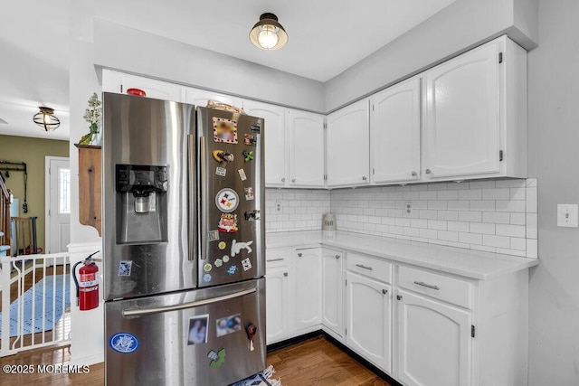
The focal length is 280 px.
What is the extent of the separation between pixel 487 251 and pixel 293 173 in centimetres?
163

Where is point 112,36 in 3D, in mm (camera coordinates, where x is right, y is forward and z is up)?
(-1215, 1917, 1075)

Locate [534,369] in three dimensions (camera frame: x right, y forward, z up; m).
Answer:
(1.43, 1.63, -1.03)

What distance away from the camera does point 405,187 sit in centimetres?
240

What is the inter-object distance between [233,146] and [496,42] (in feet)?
5.30

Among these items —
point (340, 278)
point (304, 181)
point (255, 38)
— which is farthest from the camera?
point (304, 181)

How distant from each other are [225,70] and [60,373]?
2629mm

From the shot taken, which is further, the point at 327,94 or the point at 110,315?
the point at 327,94

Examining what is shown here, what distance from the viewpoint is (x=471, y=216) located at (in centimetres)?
192

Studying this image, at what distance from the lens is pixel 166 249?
59.2 inches

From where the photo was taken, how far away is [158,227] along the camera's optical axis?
150 cm

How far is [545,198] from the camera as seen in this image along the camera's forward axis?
158 centimetres

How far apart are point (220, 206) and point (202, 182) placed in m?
0.18

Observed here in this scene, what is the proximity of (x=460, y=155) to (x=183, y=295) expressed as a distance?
6.02 feet

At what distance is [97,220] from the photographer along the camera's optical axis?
2029 mm

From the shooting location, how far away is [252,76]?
2.45 meters

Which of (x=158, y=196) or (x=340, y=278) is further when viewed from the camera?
(x=340, y=278)

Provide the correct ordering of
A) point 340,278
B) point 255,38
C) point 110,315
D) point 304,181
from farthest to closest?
1. point 304,181
2. point 340,278
3. point 255,38
4. point 110,315

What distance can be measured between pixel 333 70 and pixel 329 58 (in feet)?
0.74

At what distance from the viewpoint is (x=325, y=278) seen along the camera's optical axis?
8.13 ft

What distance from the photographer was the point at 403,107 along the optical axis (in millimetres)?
2090

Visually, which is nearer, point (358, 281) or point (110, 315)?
point (110, 315)

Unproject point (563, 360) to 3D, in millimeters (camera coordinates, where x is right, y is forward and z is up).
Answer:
(1485, 1515, -908)
